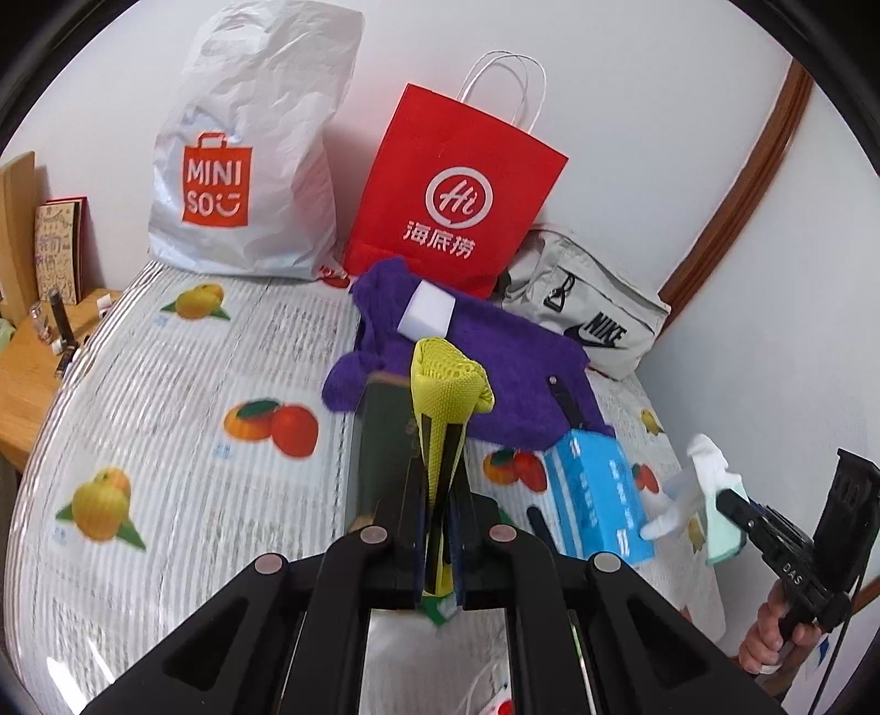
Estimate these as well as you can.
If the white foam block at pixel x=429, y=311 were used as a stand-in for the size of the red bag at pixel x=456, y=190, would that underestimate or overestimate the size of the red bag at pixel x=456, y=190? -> underestimate
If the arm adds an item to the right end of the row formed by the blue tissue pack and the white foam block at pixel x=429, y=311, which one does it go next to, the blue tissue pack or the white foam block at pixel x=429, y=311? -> the blue tissue pack
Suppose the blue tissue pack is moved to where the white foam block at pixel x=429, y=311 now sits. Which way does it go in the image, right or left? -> left
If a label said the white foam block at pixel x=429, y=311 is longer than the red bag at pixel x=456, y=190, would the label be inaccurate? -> yes
